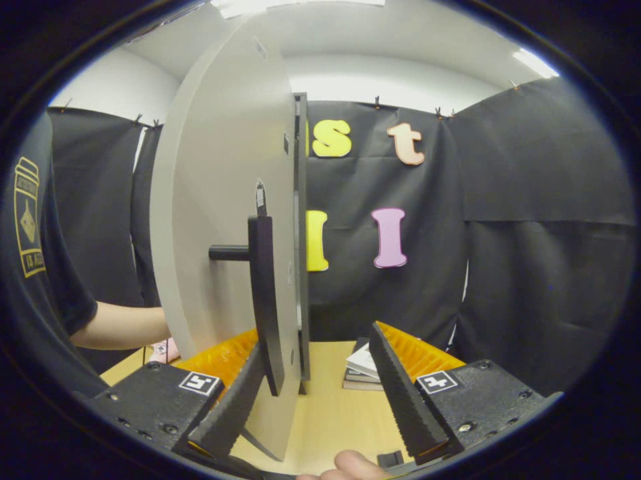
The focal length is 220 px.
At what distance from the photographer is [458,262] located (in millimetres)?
948

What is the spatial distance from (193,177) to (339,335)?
1.03 metres

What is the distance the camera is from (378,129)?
1.00 metres

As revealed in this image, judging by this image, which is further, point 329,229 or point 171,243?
point 329,229

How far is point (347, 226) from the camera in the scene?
3.310 feet

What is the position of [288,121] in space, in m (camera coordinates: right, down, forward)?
(-0.067, -0.286, 0.384)

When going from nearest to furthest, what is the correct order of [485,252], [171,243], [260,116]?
[171,243] → [260,116] → [485,252]

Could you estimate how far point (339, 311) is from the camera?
95.5cm

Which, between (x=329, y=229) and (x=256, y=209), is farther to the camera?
(x=329, y=229)

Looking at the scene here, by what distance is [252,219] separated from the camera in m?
0.12

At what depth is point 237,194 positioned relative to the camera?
0.18m

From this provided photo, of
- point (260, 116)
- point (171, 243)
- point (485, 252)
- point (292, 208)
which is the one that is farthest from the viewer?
point (485, 252)

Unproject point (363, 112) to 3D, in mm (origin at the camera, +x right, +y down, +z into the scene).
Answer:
(249, -832, 1004)

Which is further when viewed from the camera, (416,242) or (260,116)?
(416,242)

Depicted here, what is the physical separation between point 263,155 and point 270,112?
96 mm

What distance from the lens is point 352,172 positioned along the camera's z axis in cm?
101.8

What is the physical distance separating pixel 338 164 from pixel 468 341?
1277 millimetres

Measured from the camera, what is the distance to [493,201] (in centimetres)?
73.3

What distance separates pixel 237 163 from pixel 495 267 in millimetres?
1064

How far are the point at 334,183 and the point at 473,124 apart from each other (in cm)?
85.9

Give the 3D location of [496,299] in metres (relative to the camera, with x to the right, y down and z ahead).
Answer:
(0.815, 0.300, 0.701)

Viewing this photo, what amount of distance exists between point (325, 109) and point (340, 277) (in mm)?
1047

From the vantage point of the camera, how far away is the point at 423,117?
962mm
